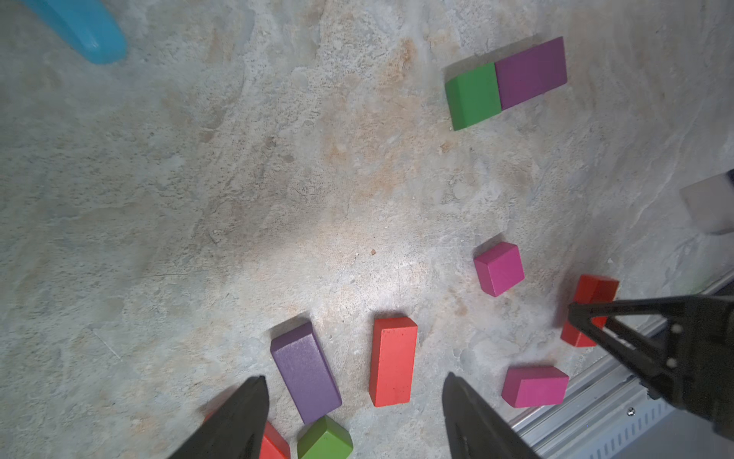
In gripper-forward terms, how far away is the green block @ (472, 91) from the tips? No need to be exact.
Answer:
12 centimeters
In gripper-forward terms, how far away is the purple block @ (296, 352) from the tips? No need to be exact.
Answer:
5 centimeters
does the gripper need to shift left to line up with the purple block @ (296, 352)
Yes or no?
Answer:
yes
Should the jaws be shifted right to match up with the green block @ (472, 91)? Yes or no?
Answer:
yes
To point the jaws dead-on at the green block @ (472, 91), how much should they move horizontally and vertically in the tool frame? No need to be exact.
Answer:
7 centimeters right, then 9 centimeters up
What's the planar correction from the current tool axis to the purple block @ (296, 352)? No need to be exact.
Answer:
4 centimeters left, then 5 centimeters down
